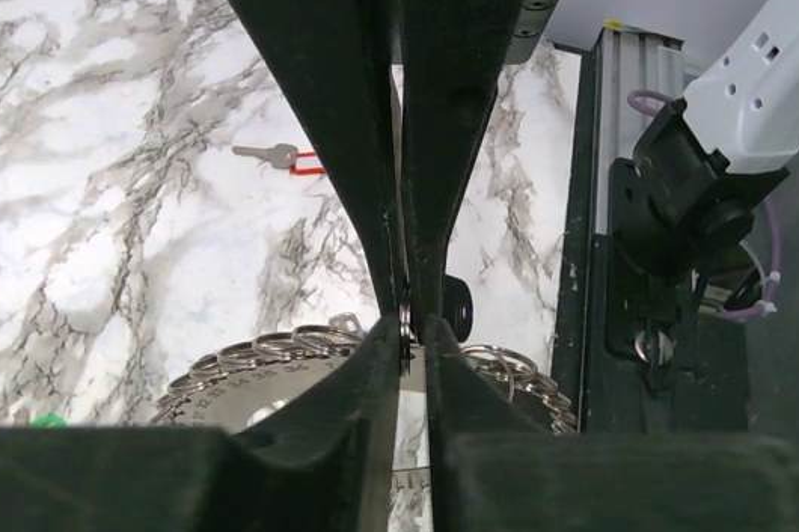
fingertip-to-silver key at 281,157 distance (centimetres) = 37
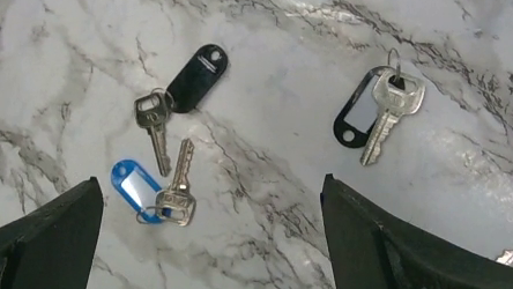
fingertip-to-small black-tagged key at 207,65 distance (centimetres) = 14
